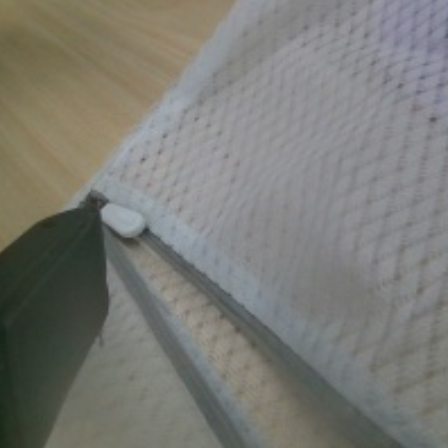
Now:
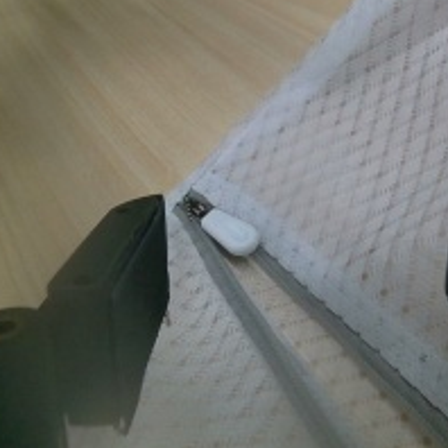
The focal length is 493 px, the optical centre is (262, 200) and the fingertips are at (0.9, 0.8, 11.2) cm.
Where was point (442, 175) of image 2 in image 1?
[284, 160]
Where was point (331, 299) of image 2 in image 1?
[207, 269]
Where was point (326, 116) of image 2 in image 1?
[200, 121]
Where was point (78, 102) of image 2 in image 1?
out of view
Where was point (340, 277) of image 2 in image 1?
[210, 247]
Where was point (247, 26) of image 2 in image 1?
[139, 52]
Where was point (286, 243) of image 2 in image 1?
[166, 223]
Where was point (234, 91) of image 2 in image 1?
[128, 107]
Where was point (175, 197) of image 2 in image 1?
[79, 197]
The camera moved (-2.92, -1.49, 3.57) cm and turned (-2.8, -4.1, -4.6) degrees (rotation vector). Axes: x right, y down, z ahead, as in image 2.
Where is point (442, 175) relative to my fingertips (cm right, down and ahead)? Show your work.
Match in image 1: (284, 160)
Lens distortion: small
With the camera's turn undone = (284, 160) rotated by (2.8, 4.1, 4.6) degrees = (324, 139)
Parallax in x = 324 - 442 = -118 px
Pixels from centre = 324 - 262 = 62 px
Depth = (focal length × move right - pixels from centre × move ahead) / parallax = (493 × (-2.92) - 62 × 3.57) / (-118) = (-1439.56 - 221.34) / (-118) = -1660.9 / (-118) = 14.1 cm
Right of the camera = (x - centre x) × depth / focal length = (442 - 262) × 14.1 / 493 = 5.1 cm
Down from the camera = (y - centre y) × depth / focal length = (175 - 200) × 14.1 / 493 = -0.7 cm
Offset = (right, down, depth) - fingertips = (5.1, -0.7, 14.1) - (0.9, 0.8, 11.2) = (4.2, -1.5, 2.9) cm
Between the fingers? no
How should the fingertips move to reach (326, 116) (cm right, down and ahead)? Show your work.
Match in image 1: (200, 121)
Lens distortion: small
With the camera's turn undone = (200, 121) rotated by (2.8, 4.1, 4.6) degrees = (243, 93)
Parallax in x = 243 - 326 = -83 px
Pixels from centre = 243 - 262 = -19 px
Depth = (focal length × move right - pixels from centre × move ahead) / parallax = (493 × (-2.92) - (-19) × 3.57) / (-83) = (-1439.56 - (-67.83)) / (-83) = -1371.73 / (-83) = 16.5 cm
Right of the camera = (x - centre x) × depth / focal length = (326 - 262) × 16.5 / 493 = 2.1 cm
Down from the camera = (y - centre y) × depth / focal length = (116 - 200) × 16.5 / 493 = -2.8 cm
Offset = (right, down, depth) - fingertips = (2.1, -2.8, 16.5) - (0.9, 0.8, 11.2) = (1.2, -3.6, 5.3) cm
Between the fingers? no
